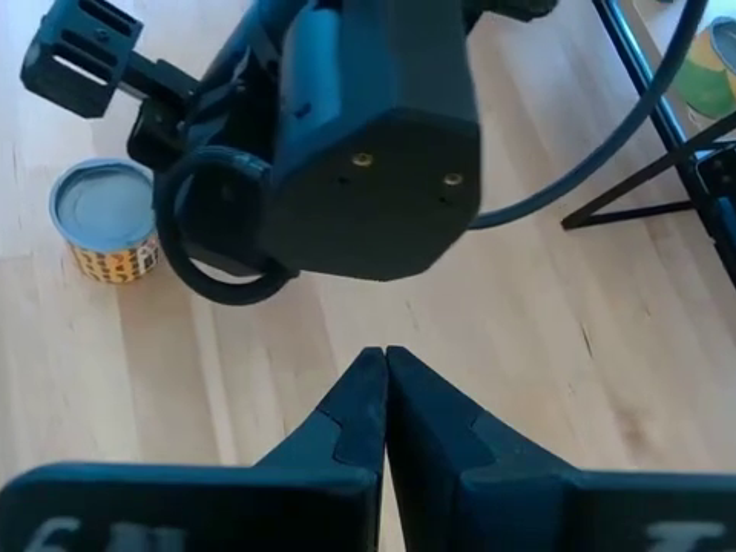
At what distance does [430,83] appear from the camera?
12.0 cm

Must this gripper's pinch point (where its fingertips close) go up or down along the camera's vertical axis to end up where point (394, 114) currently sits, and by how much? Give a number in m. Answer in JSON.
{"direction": "up", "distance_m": 0.057}

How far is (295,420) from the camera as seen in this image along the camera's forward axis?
345 mm

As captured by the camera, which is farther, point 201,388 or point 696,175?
point 696,175

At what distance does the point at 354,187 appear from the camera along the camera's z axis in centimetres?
13.3

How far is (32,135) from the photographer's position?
1.138ft

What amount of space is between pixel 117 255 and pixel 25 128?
14.6 centimetres

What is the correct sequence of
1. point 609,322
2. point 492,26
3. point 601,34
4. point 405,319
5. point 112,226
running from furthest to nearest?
point 601,34 > point 492,26 > point 609,322 > point 405,319 > point 112,226

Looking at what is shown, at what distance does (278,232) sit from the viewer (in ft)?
0.480

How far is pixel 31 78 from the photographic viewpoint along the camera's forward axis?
189 mm

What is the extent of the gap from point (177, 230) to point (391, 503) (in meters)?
0.258

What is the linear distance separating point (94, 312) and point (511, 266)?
0.347 metres

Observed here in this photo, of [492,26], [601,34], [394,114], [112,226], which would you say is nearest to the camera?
[394,114]

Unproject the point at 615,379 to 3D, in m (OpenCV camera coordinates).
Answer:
(0.222, 0.093, 0.461)

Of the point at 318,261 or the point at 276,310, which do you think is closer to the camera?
the point at 318,261

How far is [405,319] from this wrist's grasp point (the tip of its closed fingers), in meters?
0.297

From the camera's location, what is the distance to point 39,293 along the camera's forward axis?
0.312m

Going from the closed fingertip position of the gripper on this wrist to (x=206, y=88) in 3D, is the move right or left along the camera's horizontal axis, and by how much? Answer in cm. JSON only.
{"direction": "left", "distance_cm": 7.3}

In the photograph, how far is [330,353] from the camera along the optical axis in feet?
1.219

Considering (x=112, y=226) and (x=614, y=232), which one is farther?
(x=614, y=232)

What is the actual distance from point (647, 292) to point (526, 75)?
266mm

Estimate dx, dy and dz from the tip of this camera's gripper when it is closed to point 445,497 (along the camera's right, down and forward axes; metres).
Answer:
(0.008, 0.009, -0.045)

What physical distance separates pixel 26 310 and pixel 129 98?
18.5cm

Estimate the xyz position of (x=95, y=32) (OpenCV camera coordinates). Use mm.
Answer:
(-111, -99, 195)

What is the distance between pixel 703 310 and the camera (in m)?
0.535

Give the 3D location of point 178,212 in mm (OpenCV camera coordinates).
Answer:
(-71, -24, 182)

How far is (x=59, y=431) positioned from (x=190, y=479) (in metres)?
0.321
